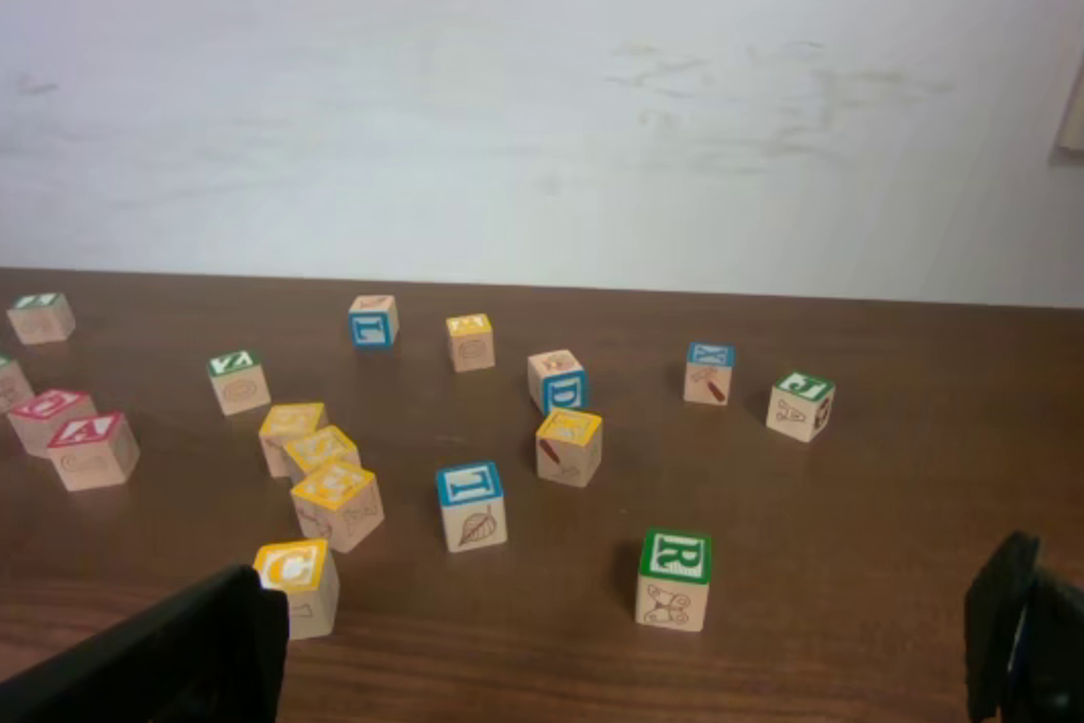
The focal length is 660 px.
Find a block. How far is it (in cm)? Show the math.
Position in the image: (675, 561)
Endpoints: (667, 628), (681, 531)
Span in pixels = sqrt((681 - 667)^2 + (628 - 531)^2) = 98 px
Real span: about 4.3 cm
Depth = focal length * real span / span in pixels = 660 * 4.3 / 98 = 29.0 cm
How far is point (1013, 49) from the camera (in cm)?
51.7
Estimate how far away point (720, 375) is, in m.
0.458
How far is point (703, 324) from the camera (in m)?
0.574
